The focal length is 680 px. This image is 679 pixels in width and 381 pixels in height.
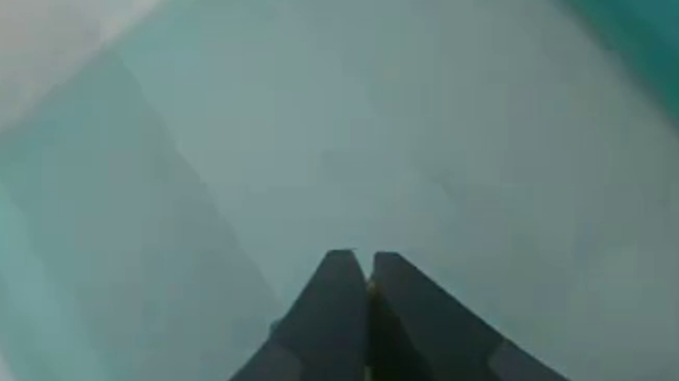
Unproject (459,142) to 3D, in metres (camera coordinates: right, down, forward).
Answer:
(0.028, -0.011, 0.162)

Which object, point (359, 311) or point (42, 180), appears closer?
point (359, 311)

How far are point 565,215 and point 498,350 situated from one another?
0.288 feet

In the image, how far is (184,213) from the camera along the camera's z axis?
17.2 centimetres

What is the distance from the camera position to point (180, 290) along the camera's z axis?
6.63 inches

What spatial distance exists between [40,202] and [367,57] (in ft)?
0.315

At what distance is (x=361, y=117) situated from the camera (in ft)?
0.549

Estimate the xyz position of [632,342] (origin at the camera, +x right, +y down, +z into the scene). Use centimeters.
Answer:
(6.3, 3.3, 14.8)

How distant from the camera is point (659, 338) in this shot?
0.484ft

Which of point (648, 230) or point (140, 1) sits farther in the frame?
point (140, 1)

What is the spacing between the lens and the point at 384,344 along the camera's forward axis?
87 mm

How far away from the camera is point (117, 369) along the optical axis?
0.168 metres

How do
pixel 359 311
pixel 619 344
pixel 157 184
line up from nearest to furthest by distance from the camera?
pixel 359 311 < pixel 619 344 < pixel 157 184

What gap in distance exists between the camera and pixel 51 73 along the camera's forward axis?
0.185 metres

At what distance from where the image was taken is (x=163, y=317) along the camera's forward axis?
0.551 feet

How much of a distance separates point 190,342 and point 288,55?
0.251 ft

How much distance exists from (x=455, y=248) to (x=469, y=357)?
0.087 meters

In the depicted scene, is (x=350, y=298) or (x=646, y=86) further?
(x=646, y=86)

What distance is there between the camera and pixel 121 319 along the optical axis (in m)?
0.170

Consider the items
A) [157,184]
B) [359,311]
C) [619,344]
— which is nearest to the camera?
[359,311]

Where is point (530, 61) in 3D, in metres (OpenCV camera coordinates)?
(0.045, -0.030, 0.162)

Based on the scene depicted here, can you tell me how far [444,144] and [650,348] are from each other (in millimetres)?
63

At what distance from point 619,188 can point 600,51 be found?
0.032m
